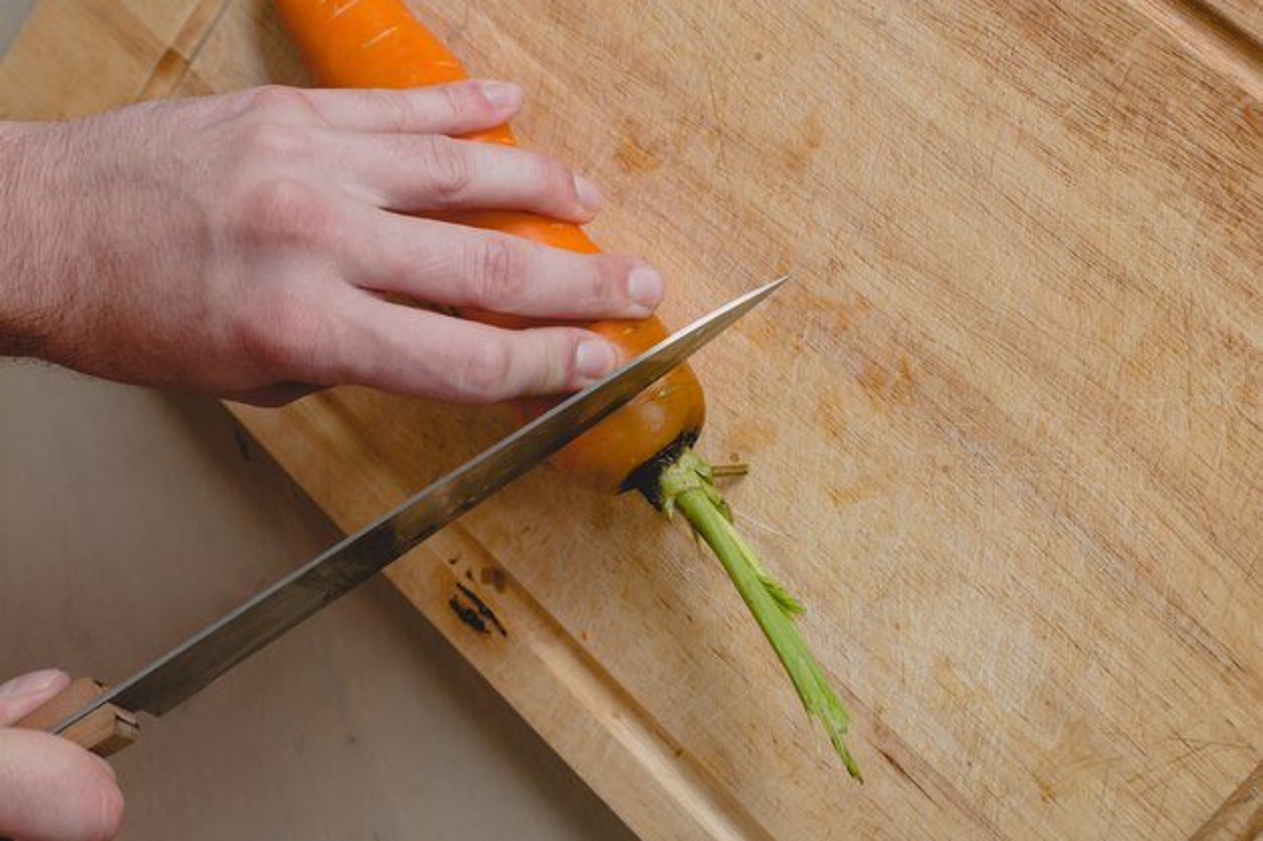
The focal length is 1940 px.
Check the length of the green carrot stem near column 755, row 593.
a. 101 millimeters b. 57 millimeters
a.
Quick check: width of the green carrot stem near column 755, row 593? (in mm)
10 millimeters.
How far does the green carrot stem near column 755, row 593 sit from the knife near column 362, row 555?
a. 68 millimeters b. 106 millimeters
b.
